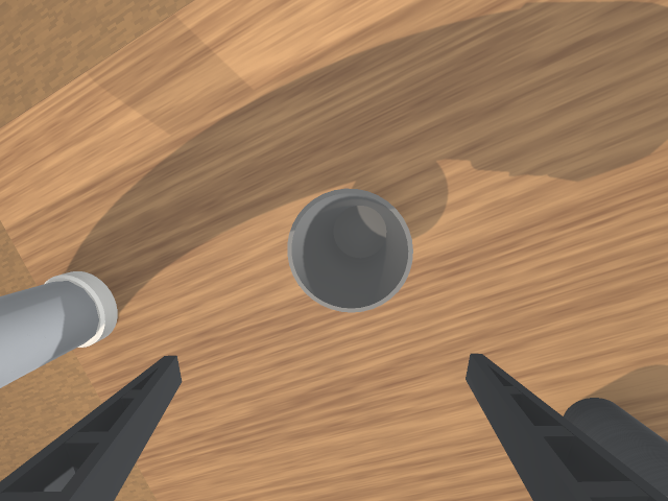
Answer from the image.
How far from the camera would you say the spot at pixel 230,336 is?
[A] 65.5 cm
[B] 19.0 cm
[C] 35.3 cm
[C]

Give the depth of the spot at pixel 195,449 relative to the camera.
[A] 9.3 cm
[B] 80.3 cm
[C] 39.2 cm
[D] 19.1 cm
[C]

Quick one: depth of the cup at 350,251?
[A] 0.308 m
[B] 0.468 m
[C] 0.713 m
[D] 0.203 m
[A]

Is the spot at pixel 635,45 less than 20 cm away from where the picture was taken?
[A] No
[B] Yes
[A]

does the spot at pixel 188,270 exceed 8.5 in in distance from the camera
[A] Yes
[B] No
[A]

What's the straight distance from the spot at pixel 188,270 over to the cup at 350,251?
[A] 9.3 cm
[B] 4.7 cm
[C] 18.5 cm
[C]

